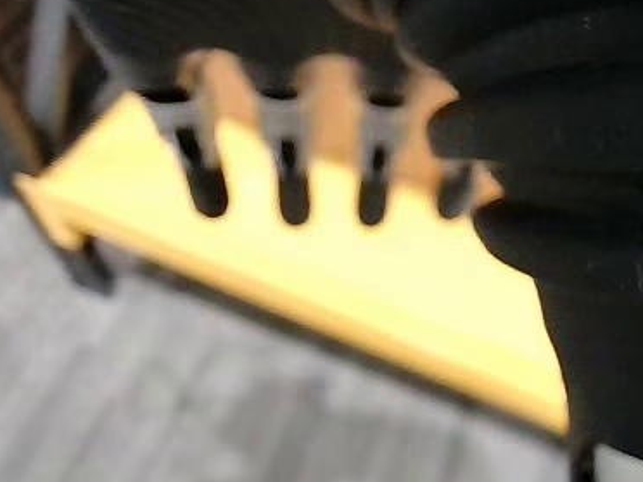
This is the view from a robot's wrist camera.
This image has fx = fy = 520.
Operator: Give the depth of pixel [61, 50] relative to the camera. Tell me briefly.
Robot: Pixel [61, 50] lies at roughly 47.7 cm from the camera.
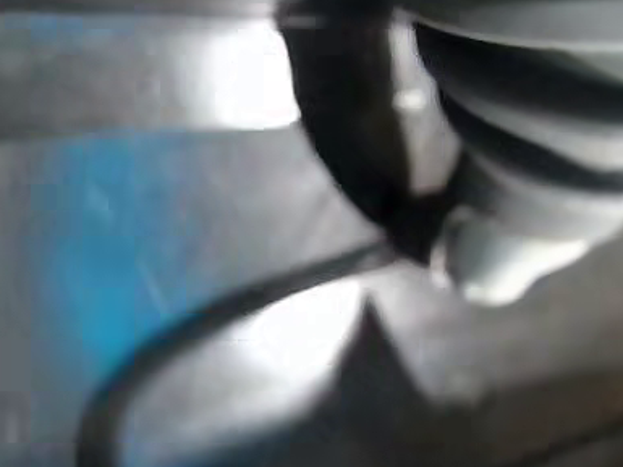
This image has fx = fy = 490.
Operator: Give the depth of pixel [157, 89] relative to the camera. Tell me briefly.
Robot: Pixel [157, 89] lies at roughly 8.4 cm from the camera.
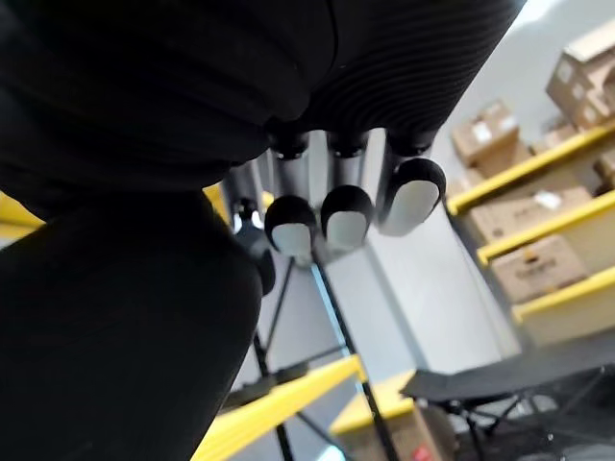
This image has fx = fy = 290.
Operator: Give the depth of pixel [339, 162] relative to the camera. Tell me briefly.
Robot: Pixel [339, 162] lies at roughly 11.3 cm from the camera.
